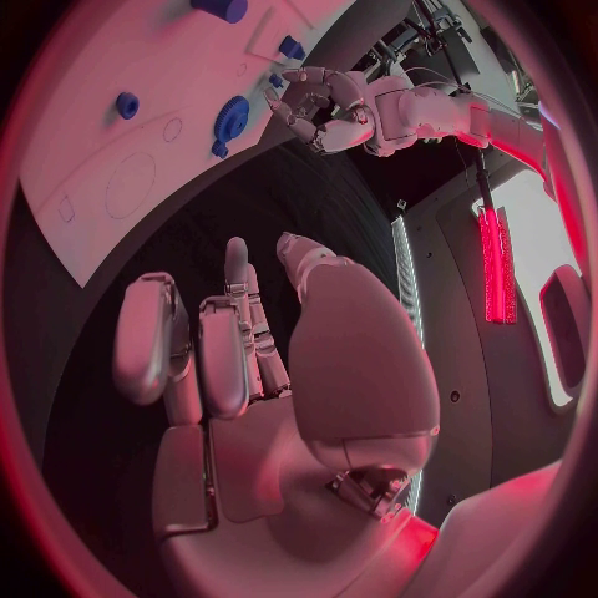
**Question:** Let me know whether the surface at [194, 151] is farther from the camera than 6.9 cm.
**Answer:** yes

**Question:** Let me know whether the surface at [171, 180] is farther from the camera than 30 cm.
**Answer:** no

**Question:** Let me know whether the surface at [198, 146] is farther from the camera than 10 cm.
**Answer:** yes

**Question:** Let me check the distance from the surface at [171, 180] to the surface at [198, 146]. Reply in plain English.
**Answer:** roughly 5 cm

